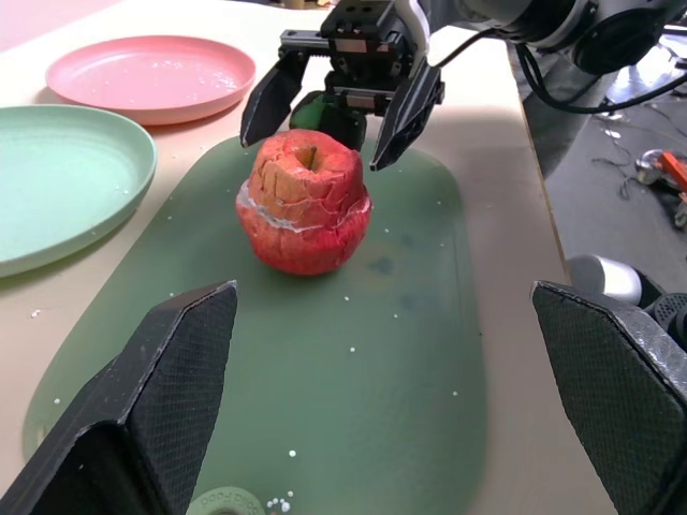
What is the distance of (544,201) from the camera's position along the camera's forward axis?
309 millimetres

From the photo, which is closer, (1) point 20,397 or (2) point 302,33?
(1) point 20,397

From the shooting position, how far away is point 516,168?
33.9 centimetres

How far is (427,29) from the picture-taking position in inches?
9.70

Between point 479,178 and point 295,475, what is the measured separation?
25.3cm

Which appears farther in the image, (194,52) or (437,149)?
(194,52)

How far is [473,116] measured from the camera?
0.406 metres

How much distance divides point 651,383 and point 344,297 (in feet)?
0.596

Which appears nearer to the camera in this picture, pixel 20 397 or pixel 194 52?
pixel 20 397

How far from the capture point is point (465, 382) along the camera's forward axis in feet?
0.667

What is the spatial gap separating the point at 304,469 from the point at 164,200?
0.691 feet

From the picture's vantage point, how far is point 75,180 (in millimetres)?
312

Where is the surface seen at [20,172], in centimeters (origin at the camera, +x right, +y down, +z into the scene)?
(-24.6, -6.7, 31.8)

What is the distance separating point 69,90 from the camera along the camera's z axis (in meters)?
0.405

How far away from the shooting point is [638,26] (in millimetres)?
279

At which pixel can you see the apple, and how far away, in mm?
[306,203], 204 mm

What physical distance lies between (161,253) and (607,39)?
0.334 m

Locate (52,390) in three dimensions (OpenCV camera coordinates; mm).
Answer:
(-134, 60, 192)
